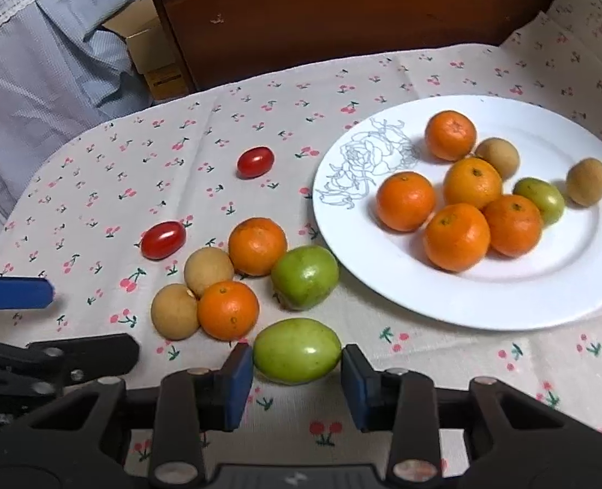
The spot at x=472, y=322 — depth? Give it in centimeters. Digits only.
16.2

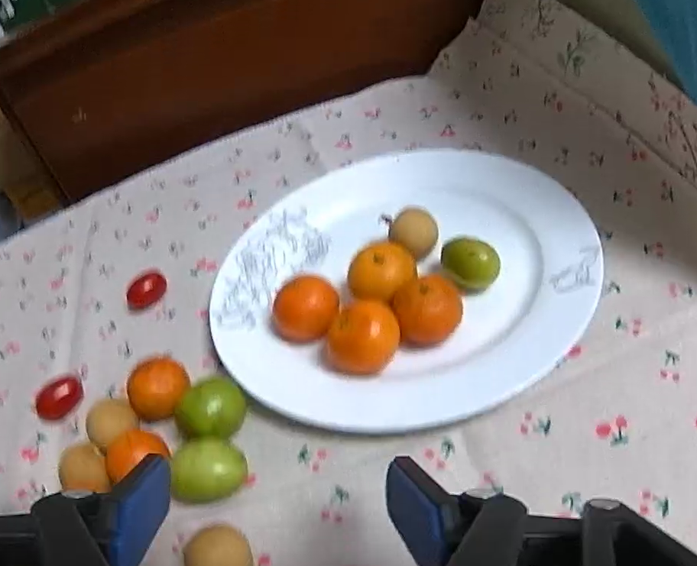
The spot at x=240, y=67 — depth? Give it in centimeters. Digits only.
45.9

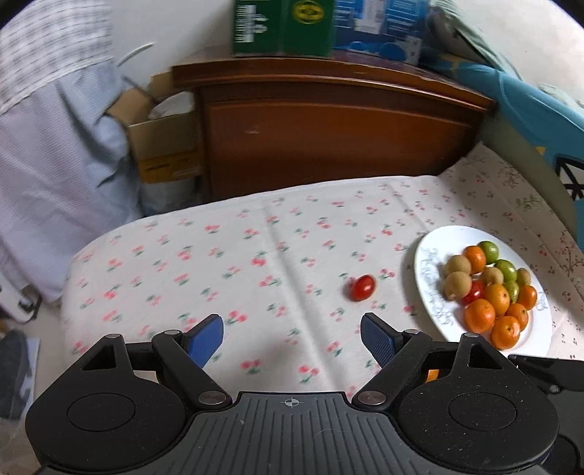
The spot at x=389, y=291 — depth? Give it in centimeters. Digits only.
25.3

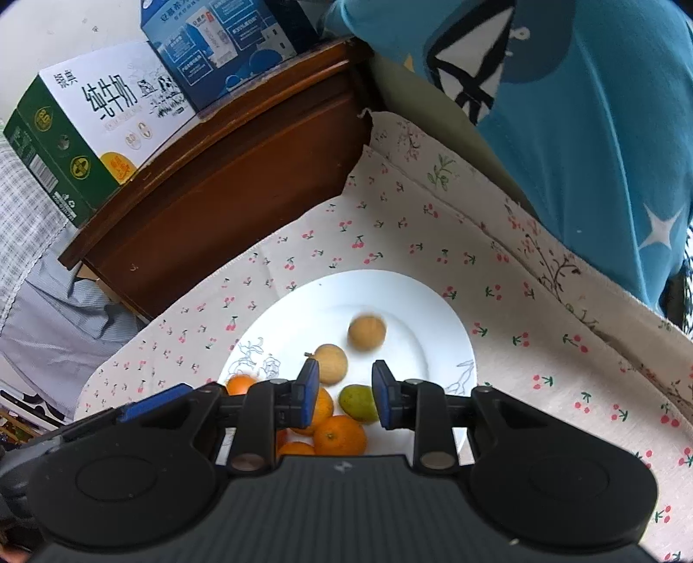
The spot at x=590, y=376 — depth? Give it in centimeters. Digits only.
14.3

